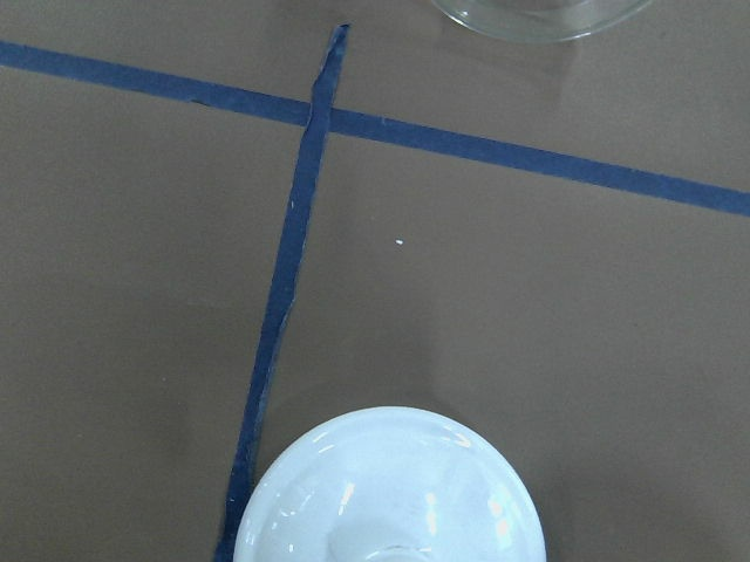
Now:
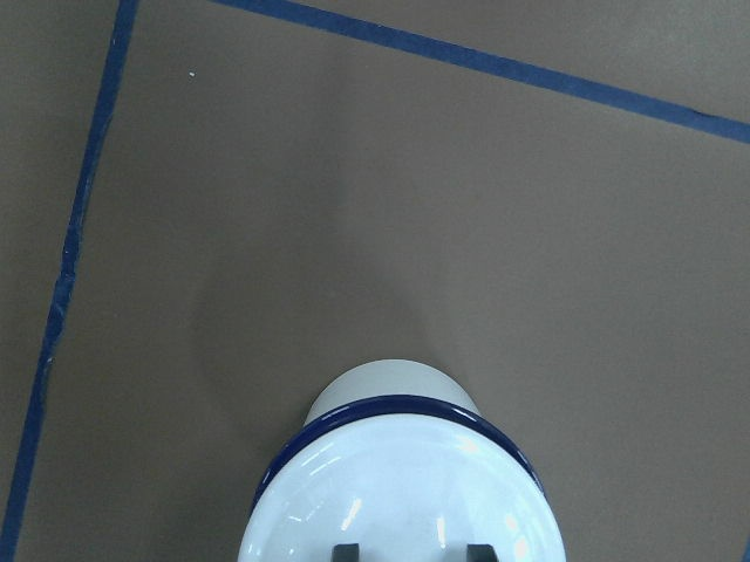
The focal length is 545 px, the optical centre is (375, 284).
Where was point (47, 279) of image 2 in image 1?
[207, 546]
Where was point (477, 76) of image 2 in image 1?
out of view
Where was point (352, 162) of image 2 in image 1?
[623, 345]
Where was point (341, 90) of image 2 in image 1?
[600, 253]
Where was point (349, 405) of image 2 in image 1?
out of view
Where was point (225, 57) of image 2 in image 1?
[447, 220]
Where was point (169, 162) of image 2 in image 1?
[379, 362]
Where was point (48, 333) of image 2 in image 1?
out of view
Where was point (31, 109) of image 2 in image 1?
[181, 302]
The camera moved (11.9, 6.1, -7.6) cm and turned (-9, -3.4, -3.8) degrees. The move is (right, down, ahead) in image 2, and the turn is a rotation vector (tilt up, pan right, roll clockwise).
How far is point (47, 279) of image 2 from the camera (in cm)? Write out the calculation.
In image 1: (207, 546)
Lens distortion: small
Without the rotation = (207, 546) rotated by (9, 3.4, 3.8) degrees = (237, 434)
Disparity in x = 237 - 47 = 190 px
Pixels from centre = 237 - 375 = -138 px
Depth = (focal length × move right - pixels from centre × move ahead) / disparity = (545 × 11.9 - (-138) × (-7.6)) / 190 = (6485.5 - 1048.8) / 190 = 5436.7 / 190 = 28.6 cm
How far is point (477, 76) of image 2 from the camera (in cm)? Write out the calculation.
In image 1: out of view, so can't triangulate
Estimated depth ≈ 27.8 cm
